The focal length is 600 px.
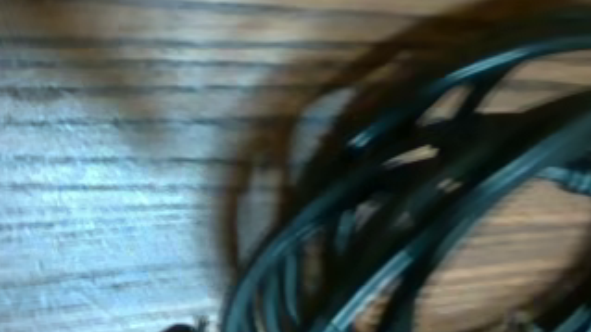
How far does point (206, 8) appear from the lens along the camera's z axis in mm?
95

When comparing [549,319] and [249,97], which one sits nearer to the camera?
[249,97]

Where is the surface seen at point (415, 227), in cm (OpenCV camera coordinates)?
(1.9, 1.0, 9.6)

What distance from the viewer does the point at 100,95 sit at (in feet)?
0.33

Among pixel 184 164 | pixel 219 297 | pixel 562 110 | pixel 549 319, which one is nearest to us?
pixel 562 110

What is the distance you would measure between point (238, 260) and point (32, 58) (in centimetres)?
5.8

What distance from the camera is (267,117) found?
4.32 inches

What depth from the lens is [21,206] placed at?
0.360 feet

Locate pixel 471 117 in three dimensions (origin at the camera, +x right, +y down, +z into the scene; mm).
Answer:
(32, -9, 107)

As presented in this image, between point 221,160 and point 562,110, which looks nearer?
point 562,110

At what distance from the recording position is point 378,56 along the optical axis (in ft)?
0.35

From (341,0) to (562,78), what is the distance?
0.05 meters

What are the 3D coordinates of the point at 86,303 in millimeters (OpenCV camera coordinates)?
(-42, 28, 127)

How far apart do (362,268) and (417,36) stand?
0.04 m

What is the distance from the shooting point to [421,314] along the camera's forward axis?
157 millimetres

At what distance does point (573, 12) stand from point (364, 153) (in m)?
0.05

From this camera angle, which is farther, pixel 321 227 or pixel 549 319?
pixel 549 319

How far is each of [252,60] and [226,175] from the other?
2.4cm

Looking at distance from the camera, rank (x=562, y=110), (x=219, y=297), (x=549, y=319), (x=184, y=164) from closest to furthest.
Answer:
(x=562, y=110), (x=184, y=164), (x=219, y=297), (x=549, y=319)

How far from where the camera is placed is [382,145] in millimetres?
111

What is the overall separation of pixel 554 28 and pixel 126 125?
7.8 cm

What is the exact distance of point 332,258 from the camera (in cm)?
11.7

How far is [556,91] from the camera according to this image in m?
0.12
